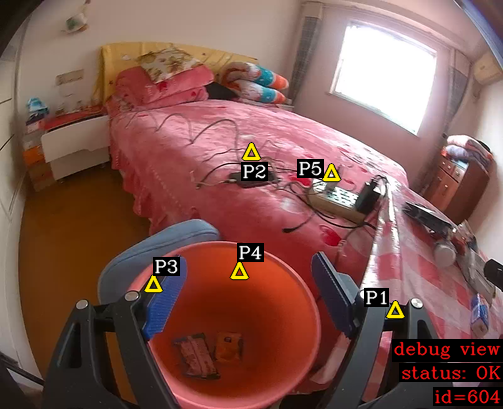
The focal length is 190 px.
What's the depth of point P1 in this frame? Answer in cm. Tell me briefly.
6.0 cm from the camera.
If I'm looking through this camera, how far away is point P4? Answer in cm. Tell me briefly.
Approximately 27.1 cm.
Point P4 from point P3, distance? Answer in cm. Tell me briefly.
~20.1 cm
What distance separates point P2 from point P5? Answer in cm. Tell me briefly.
Best guess: 30.2 cm.
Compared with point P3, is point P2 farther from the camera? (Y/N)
Y
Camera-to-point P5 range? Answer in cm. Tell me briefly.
That's 66.0 cm.
